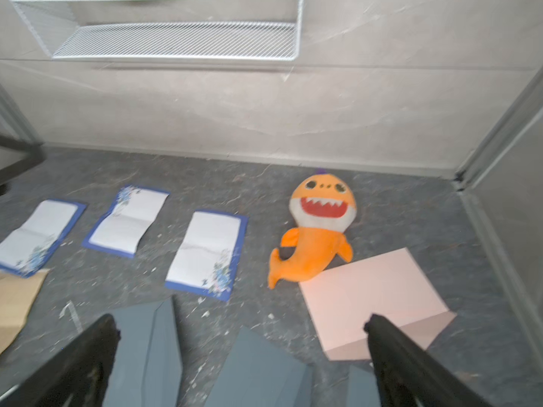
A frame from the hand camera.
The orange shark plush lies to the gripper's right.
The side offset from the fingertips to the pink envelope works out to 21.6 cm right.
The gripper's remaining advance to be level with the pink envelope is 25.1 cm.
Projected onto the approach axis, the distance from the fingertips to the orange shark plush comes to 30.1 cm.
